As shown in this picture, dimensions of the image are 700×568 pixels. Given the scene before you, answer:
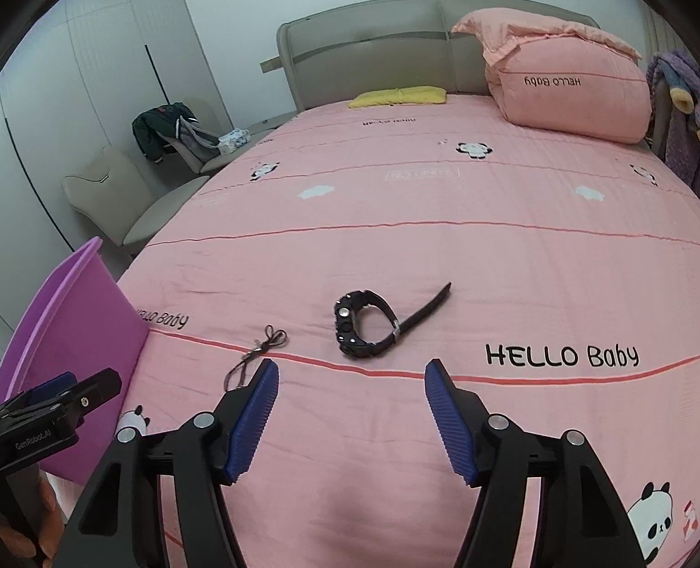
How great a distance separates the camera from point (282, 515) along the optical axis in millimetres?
170

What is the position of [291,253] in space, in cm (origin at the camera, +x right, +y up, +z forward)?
(-9.1, 4.8, 43.1)

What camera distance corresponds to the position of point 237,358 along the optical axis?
0.305 metres

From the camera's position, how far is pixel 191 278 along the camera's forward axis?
17.82 inches

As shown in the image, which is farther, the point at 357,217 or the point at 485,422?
the point at 357,217

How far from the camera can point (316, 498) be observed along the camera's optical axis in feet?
0.588

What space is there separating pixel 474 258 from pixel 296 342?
24.3 centimetres

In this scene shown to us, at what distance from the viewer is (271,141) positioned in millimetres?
1049

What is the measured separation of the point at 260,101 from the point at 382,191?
5.823 feet

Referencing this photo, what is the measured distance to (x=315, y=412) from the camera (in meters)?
0.242

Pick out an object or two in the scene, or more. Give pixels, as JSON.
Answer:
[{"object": "black wristwatch", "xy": [363, 325]}, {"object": "dark cord necklace", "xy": [258, 349]}, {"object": "purple plastic bin", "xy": [70, 335]}]

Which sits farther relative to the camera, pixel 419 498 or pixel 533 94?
pixel 533 94

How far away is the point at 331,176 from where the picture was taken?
2.016ft

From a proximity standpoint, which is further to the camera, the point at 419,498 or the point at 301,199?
the point at 301,199

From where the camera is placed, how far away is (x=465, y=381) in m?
0.228

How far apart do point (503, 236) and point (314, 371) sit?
0.309 meters

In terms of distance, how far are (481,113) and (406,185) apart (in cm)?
70.2

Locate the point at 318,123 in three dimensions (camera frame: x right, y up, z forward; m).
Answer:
(-0.136, 0.705, 1.077)
